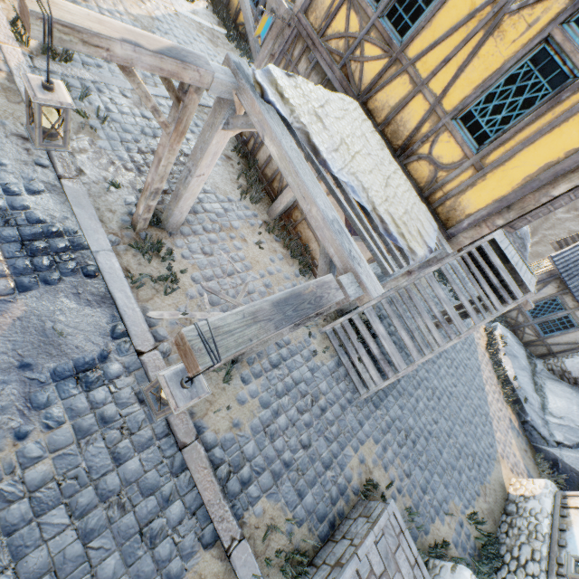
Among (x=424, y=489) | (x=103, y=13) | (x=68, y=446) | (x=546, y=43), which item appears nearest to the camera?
(x=68, y=446)

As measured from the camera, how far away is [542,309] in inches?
526

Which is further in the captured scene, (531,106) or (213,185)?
(213,185)

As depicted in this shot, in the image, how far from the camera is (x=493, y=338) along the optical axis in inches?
480

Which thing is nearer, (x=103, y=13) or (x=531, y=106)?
(x=531, y=106)

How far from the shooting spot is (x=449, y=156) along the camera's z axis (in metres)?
4.80

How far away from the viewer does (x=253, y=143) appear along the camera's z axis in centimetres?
757

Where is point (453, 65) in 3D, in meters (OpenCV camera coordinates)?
(2.54, -3.46, 4.48)

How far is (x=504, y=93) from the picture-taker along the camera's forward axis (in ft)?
13.7

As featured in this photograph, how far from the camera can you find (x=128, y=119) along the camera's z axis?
602 centimetres

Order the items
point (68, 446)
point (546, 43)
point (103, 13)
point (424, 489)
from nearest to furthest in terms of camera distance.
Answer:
point (68, 446)
point (546, 43)
point (424, 489)
point (103, 13)

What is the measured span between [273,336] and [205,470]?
206 cm

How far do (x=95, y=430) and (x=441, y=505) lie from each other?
23.5ft

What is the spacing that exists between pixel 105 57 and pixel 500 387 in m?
14.1

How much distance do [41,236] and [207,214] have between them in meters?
2.83

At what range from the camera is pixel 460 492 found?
7035 millimetres

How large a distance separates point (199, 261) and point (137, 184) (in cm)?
184

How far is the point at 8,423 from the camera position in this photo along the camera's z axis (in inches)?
124

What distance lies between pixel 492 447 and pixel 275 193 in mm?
9900

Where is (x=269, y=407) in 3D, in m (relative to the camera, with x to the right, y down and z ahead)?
(-0.35, 2.05, 5.04)

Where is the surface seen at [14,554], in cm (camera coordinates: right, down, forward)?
(-265, 255, 279)

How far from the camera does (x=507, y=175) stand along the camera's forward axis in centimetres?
438

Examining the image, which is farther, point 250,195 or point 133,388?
point 250,195
